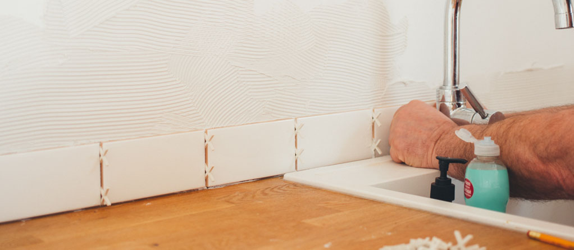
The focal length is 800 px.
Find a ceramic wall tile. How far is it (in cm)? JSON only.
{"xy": [154, 166], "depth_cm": 129.3}
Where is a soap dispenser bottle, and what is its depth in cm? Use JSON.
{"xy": [485, 175], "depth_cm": 124.4}
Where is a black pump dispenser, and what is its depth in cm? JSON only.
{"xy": [443, 181], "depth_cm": 129.9}
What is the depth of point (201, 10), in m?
1.334
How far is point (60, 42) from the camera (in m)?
1.202
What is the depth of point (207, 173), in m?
1.352
